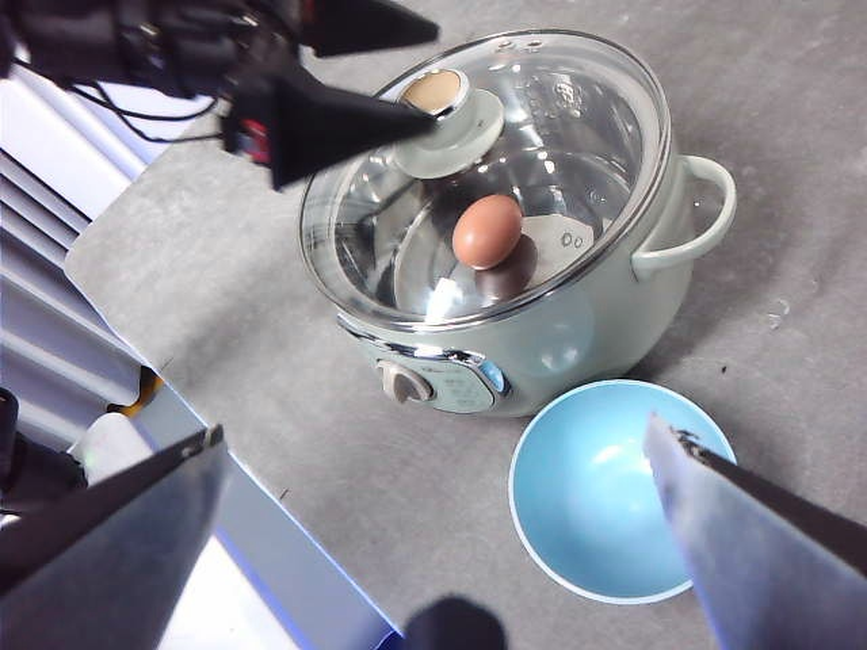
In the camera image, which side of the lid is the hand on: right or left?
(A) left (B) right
A

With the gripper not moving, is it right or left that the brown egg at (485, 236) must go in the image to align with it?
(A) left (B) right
A

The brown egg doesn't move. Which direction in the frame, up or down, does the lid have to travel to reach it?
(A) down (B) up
A

